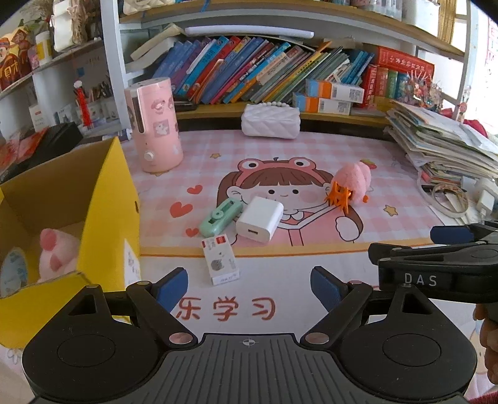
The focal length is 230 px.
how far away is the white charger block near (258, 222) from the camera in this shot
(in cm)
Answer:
About 26.8 cm
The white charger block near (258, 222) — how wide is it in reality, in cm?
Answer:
About 4.4 cm
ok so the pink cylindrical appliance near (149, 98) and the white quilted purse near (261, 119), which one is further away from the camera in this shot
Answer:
The white quilted purse
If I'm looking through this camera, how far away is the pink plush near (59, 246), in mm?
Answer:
About 173 mm
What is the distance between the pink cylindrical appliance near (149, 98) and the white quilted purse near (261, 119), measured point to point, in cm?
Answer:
About 23.3 cm
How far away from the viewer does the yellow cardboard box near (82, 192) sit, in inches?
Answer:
About 10.8 in
